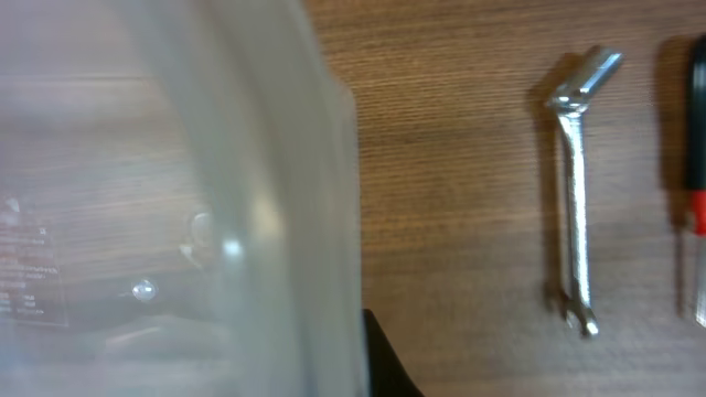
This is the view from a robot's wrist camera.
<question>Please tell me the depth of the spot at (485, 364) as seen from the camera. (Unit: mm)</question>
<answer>195 millimetres</answer>
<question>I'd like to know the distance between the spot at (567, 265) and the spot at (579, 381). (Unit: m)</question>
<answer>0.066 metres</answer>
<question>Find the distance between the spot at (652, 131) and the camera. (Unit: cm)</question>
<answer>18.3 centimetres</answer>
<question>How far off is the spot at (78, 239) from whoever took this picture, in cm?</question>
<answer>19.2 centimetres</answer>
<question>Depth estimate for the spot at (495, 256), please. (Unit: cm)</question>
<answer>18.9 centimetres</answer>
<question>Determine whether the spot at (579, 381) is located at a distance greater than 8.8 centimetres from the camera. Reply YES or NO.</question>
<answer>YES</answer>
